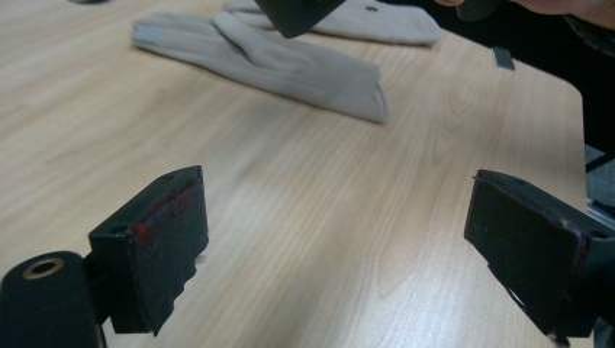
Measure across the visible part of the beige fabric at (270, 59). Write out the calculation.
True size: about 25.0 cm
Opposite edges: (146, 17), (383, 99)
Apparent size = sqrt((383 - 146)^2 + (99 - 17)^2) = 251 px
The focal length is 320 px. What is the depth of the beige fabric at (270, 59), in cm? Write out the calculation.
Depth = focal length * true size / apparent size = 320 * 25.0 / 251 = 31.9 cm
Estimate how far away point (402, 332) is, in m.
0.177
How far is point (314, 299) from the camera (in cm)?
18.1
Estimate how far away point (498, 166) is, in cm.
27.3
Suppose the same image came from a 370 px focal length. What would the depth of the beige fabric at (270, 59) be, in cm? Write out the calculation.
Depth = focal length * true size / apparent size = 370 * 25.0 / 251 = 36.9 cm
